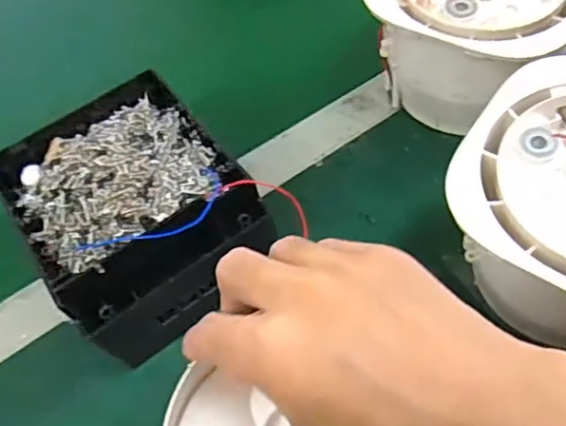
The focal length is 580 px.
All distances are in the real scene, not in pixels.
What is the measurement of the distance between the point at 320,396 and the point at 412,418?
2.9 cm

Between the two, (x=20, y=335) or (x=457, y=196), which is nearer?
(x=457, y=196)

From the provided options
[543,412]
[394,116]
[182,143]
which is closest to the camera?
[543,412]

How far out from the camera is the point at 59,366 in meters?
0.362

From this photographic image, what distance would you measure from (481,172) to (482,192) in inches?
0.49

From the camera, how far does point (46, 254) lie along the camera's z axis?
1.135 ft

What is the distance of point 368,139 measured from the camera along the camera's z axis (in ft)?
1.401

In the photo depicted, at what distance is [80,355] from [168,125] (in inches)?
5.87

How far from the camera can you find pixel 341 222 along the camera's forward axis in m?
0.388

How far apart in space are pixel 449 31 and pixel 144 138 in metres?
0.198

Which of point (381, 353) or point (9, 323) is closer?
point (381, 353)

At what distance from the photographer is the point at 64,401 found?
0.349m

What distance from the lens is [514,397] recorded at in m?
0.172

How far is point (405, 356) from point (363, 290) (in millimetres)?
27

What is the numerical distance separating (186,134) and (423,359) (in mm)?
237

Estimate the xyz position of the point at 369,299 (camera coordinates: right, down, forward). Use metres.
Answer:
(0.029, 0.029, 0.193)

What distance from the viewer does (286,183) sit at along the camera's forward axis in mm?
410

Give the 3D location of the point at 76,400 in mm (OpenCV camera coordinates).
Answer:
(-117, 107, 348)

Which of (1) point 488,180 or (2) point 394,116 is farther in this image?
(2) point 394,116

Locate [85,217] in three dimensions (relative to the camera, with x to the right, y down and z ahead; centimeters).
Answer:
(-11.0, 0.2, 34.2)

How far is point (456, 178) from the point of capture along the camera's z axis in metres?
0.279

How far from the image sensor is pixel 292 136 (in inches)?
17.14

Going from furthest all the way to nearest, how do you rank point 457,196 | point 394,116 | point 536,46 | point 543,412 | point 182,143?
point 394,116 > point 182,143 > point 536,46 > point 457,196 > point 543,412
